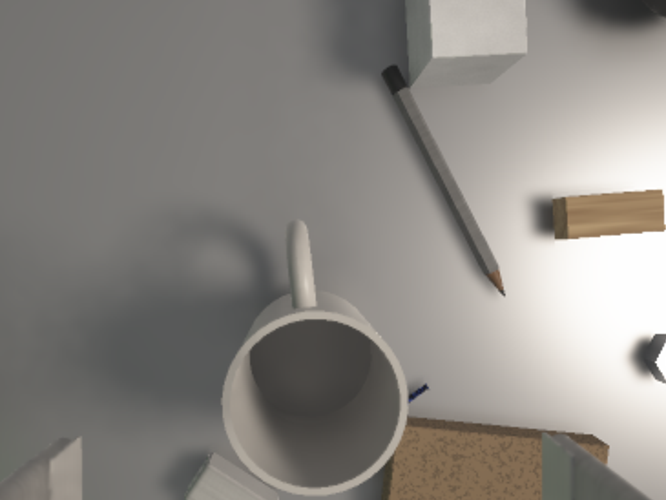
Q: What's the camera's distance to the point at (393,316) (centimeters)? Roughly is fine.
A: It's 34 centimetres away.
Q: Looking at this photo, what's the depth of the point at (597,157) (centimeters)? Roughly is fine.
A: I'd estimate 34 centimetres.
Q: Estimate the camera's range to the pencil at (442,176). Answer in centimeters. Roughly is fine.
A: 33 centimetres, roughly.
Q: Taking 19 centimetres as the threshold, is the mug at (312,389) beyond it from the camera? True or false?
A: True
